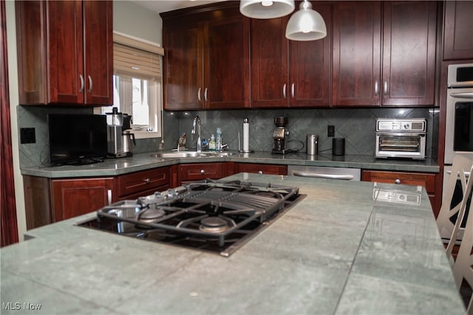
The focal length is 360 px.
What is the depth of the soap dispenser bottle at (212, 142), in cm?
418.4
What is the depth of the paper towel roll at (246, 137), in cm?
398.0
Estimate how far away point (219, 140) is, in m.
4.215
